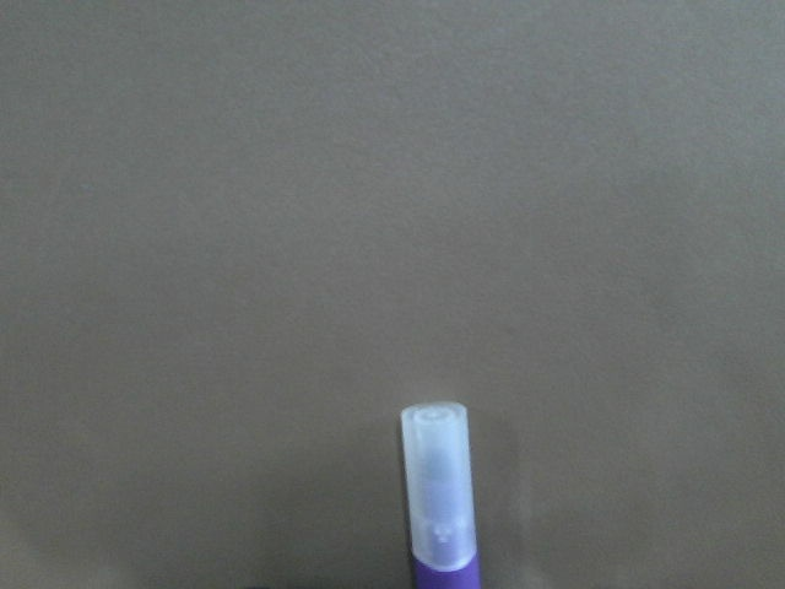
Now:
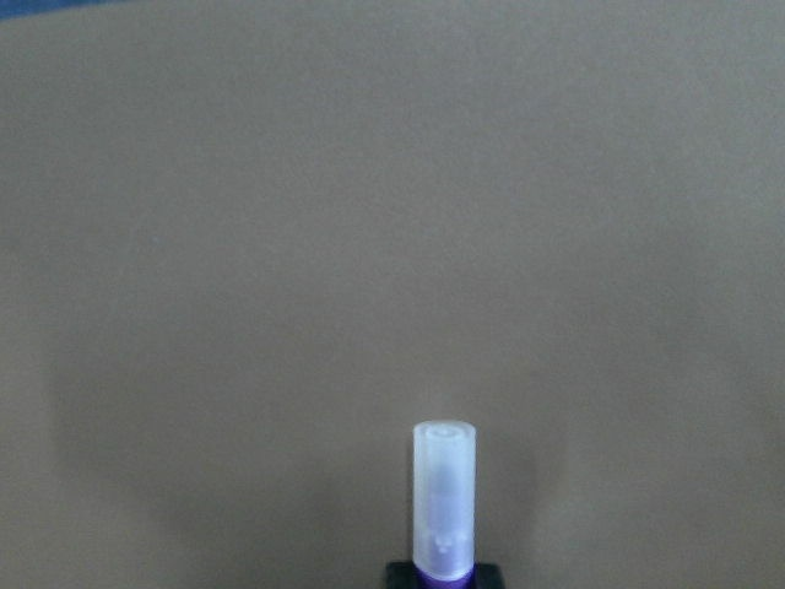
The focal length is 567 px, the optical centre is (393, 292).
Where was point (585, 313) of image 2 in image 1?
[566, 263]
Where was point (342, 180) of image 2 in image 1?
[296, 118]
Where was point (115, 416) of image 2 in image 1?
[45, 387]
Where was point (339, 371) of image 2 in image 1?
[296, 332]
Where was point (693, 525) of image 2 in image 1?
[683, 492]
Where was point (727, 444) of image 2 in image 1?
[718, 404]
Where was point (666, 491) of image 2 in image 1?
[654, 455]
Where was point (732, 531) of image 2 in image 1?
[724, 497]
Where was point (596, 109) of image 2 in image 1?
[575, 37]
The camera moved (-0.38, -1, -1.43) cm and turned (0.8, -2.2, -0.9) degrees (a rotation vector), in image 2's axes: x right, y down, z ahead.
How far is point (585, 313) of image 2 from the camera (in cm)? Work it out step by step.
In image 1: (566, 263)
Lens distortion: small
Without the rotation = (566, 263) rotated by (-0.8, 2.2, 0.9) degrees = (590, 274)
Disparity in y = 274 - 313 = -39 px
Pixels from centre = 274 - 292 = -18 px
Depth = (focal length * move down - pixels from centre * move ahead) / disparity = (567 * (-1) - (-18) * (-1.43)) / (-39) = (-567 - 25.74) / (-39) = -592.74 / (-39) = 15.2 cm
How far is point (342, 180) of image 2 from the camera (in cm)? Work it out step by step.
In image 1: (296, 118)
Lens distortion: small
Without the rotation = (296, 118) rotated by (-0.8, 2.2, 0.9) degrees = (321, 126)
Disparity in y = 126 - 180 = -54 px
Pixels from centre = 126 - 292 = -166 px
Depth = (focal length * move down - pixels from centre * move ahead) / disparity = (567 * (-1) - (-166) * (-1.43)) / (-54) = (-567 - 237.38) / (-54) = -804.38 / (-54) = 14.9 cm
